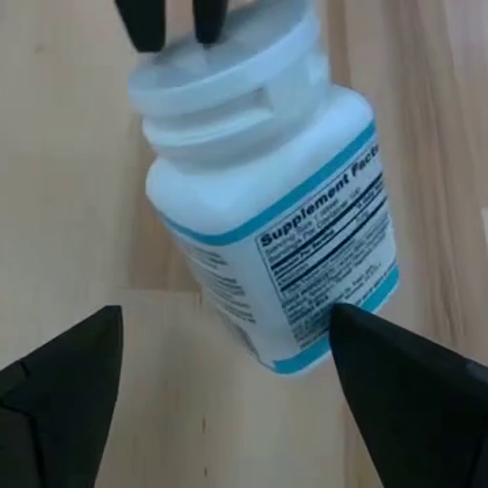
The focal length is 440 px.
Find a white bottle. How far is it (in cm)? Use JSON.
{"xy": [265, 185], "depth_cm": 8.5}
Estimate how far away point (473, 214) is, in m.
0.153
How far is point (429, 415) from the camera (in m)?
0.068
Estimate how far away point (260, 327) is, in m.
0.105
